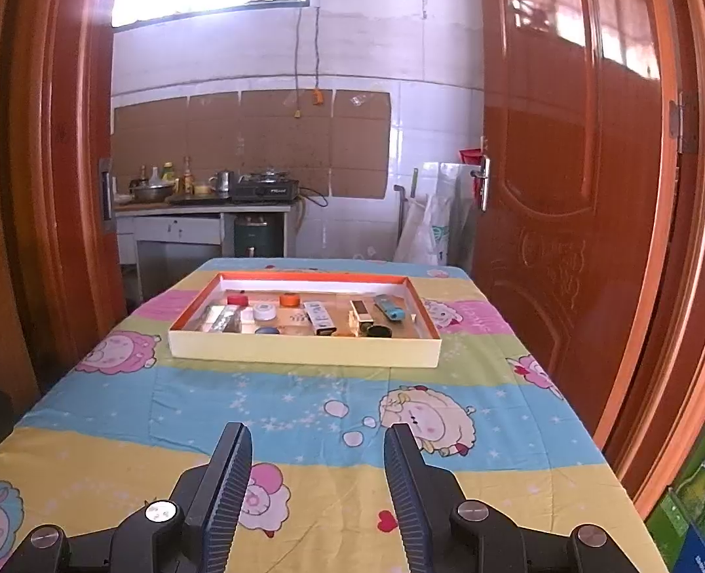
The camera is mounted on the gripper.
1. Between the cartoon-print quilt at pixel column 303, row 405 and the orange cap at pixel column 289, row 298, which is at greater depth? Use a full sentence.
Of the cartoon-print quilt at pixel column 303, row 405 and the orange cap at pixel column 289, row 298, the one with the larger depth is the orange cap.
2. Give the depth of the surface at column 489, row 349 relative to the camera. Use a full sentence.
The camera sees the surface at column 489, row 349 at a depth of 47.9 centimeters.
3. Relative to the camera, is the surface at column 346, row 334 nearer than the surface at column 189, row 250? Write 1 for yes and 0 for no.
1
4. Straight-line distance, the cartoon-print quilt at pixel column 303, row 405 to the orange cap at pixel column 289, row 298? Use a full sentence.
The cartoon-print quilt at pixel column 303, row 405 and the orange cap at pixel column 289, row 298 are 23.9 centimeters apart.
